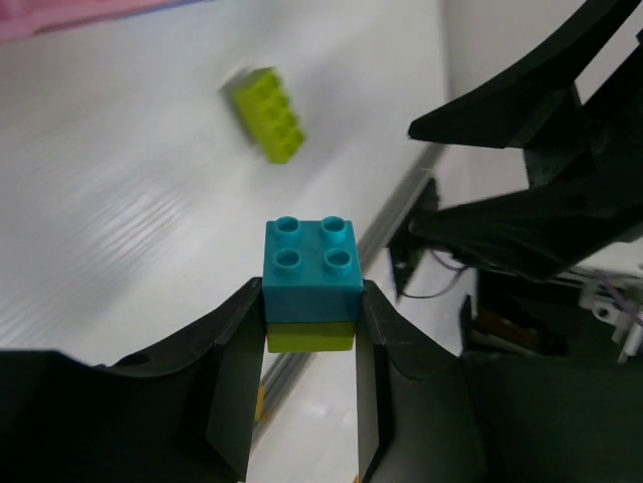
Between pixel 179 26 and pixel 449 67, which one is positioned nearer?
pixel 179 26

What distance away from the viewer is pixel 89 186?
22.4 centimetres

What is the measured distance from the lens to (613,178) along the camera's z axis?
6.35 inches

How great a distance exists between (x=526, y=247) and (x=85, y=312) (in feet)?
0.819

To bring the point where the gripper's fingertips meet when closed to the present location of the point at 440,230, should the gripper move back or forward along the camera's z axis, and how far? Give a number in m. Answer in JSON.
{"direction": "forward", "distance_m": 0.055}

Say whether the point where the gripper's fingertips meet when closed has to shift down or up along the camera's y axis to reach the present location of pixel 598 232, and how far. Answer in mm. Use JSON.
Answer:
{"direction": "up", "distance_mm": 22}

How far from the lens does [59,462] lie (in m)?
0.040

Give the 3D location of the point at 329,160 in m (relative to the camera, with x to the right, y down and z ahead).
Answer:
(0.008, -0.090, 0.419)

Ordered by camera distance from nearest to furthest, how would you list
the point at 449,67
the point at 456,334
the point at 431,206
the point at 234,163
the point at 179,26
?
the point at 179,26, the point at 234,163, the point at 431,206, the point at 449,67, the point at 456,334

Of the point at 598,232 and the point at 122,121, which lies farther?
the point at 122,121

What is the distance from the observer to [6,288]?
0.650ft

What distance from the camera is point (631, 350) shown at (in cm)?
70.2

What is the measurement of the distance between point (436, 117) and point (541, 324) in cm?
447.3

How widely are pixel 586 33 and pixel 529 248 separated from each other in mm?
106

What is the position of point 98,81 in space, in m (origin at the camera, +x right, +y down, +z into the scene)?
(-0.125, -0.092, 0.220)

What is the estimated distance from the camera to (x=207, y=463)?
0.079 m

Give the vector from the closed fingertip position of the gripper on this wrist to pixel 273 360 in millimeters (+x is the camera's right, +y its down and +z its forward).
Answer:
(-42, 98, 243)

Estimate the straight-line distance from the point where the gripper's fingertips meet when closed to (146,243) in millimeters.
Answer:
156

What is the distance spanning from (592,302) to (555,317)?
3.570 meters

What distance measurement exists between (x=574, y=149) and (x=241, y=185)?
0.754 ft

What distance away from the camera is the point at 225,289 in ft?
1.061

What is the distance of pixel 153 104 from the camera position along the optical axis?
0.248 metres

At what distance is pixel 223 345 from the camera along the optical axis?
0.281 ft

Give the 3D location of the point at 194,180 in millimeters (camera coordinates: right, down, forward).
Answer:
(-91, -46, 283)

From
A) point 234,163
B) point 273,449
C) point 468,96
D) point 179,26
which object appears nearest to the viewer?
point 468,96

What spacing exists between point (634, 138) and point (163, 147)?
10.29 inches

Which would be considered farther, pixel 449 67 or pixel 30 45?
pixel 449 67
